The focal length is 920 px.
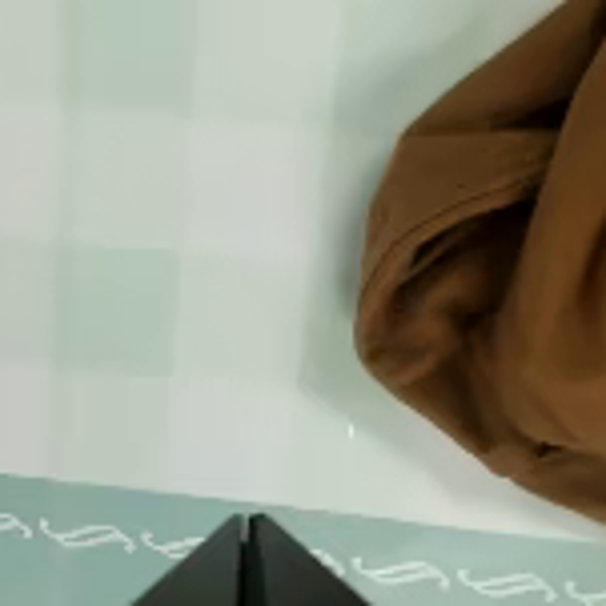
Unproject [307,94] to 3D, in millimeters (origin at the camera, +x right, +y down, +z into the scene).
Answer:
(1, -62, 277)

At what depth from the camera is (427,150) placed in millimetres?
270

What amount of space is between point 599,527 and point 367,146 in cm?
15.1

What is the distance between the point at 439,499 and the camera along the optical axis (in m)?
0.311

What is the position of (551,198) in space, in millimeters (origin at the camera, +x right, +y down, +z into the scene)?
(63, -26, 240)

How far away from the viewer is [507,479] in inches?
12.18

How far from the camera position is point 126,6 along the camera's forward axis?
0.270m

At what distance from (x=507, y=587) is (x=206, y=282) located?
15.0 centimetres

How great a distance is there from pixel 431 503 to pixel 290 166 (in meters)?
0.123

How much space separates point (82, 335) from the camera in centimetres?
29.5

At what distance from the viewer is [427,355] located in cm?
28.3

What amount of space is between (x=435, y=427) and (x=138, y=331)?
10.2cm

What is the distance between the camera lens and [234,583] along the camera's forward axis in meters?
0.154

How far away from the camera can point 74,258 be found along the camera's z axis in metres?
0.289

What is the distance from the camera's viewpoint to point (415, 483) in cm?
31.0

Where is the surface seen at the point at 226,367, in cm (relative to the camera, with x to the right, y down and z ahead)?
(-2.5, 2.1, 29.9)

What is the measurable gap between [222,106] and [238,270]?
0.050 meters

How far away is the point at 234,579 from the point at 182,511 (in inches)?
6.38
